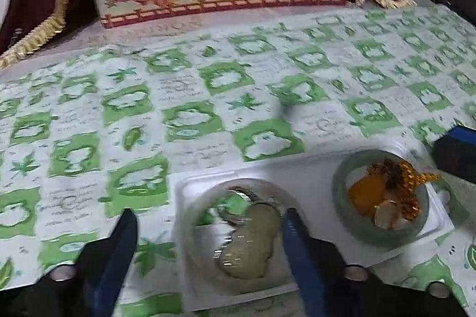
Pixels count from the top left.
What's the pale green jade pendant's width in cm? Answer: It's about 2.4 centimetres across.
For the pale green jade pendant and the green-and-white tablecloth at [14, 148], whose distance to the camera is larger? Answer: the green-and-white tablecloth
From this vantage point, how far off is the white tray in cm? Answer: Approximately 19.3 centimetres.
